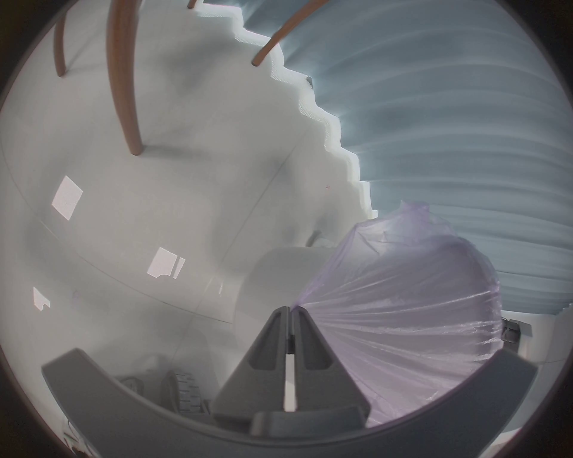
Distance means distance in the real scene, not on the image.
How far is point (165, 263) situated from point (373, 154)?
83.6cm

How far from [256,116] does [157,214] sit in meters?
0.368

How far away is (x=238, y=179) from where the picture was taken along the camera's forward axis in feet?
1.265

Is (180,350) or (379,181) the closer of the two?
(180,350)

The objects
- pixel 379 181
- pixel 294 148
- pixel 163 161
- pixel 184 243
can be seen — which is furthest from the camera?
pixel 379 181

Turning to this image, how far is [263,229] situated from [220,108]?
13.93 inches

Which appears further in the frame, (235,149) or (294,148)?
(294,148)

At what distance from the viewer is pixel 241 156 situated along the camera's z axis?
1.255 feet

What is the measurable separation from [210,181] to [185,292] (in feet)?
0.914

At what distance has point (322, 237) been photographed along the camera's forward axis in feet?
2.008

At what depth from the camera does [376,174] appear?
687 millimetres

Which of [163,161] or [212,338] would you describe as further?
[212,338]

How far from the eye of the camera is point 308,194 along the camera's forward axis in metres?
0.552

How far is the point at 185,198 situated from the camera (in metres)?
0.313

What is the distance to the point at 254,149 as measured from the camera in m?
0.402

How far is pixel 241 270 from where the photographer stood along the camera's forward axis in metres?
0.409

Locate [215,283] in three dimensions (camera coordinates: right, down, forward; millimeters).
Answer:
(-182, 138, 365)

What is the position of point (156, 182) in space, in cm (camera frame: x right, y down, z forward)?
(-27.8, -10.2, 26.4)

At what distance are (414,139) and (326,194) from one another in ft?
1.339

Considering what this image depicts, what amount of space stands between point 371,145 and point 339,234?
0.411 meters

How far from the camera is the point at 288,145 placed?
48.2cm

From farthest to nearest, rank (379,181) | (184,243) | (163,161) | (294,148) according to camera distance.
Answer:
(379,181)
(294,148)
(184,243)
(163,161)

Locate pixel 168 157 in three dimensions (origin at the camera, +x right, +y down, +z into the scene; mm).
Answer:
(-253, -155, 264)
